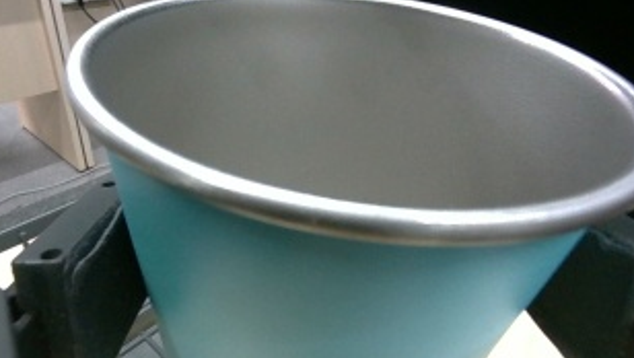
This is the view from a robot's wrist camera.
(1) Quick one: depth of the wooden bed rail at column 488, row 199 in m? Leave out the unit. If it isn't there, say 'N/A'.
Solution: N/A
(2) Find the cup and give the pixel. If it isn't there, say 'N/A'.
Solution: column 348, row 315
